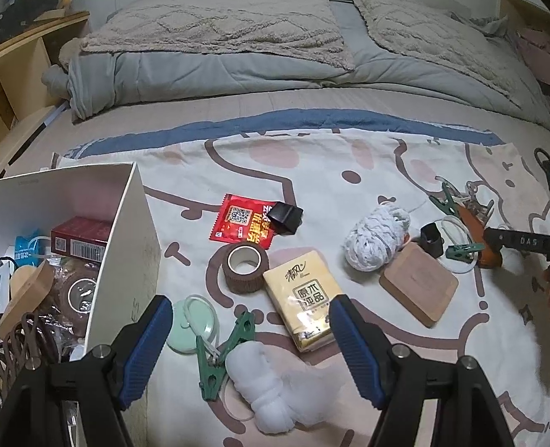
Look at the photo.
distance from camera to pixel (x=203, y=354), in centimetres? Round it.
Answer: 18 centimetres
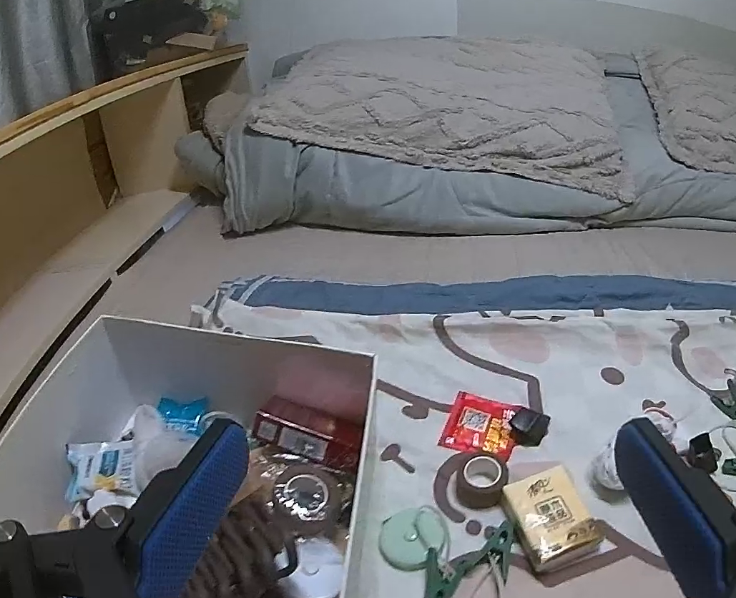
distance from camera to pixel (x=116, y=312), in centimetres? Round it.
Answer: 59 centimetres
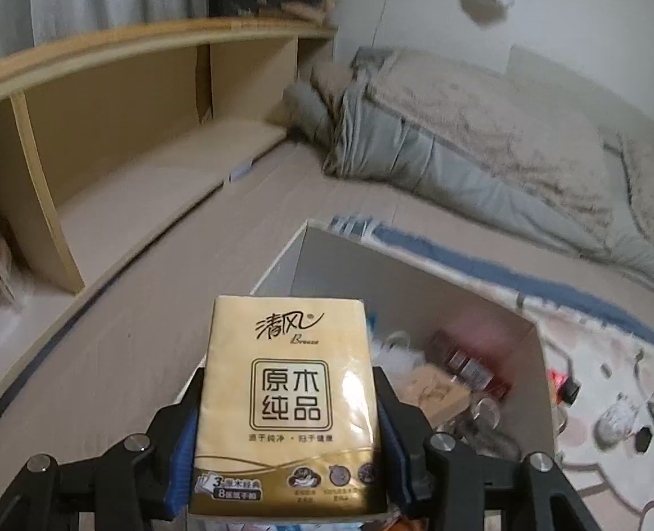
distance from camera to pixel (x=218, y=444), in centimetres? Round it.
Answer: 8 centimetres
